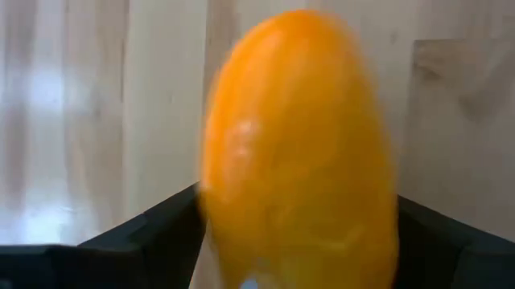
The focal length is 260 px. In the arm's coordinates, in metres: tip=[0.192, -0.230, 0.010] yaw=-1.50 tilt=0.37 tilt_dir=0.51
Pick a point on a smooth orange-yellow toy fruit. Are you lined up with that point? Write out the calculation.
Smooth orange-yellow toy fruit: pixel (298, 197)
Going straight down, the gripper lands at: (283, 192)
Offset right in the picture ≈ 0.006 m
Offset up in the picture ≈ 0.006 m
Picture right, in the arm's axes = (cos(yaw), sin(yaw)) = (cos(-1.50), sin(-1.50)) = (0.071, -0.997)
Picture up, in the arm's axes = (-sin(yaw), cos(yaw)) = (0.997, 0.071)
Move = offset right × picture right + offset up × picture up = 0.006 × (0.071, -0.997) + 0.006 × (0.997, 0.071) = (0.006, -0.006) m
New position = tip + move = (0.192, -0.230) + (0.006, -0.006) = (0.198, -0.236) m
Distance to move = √(0.006² + (-0.006)²) = 0.008 m
Lined up (within 0.02 m)? 0.008 < 0.02, so yes
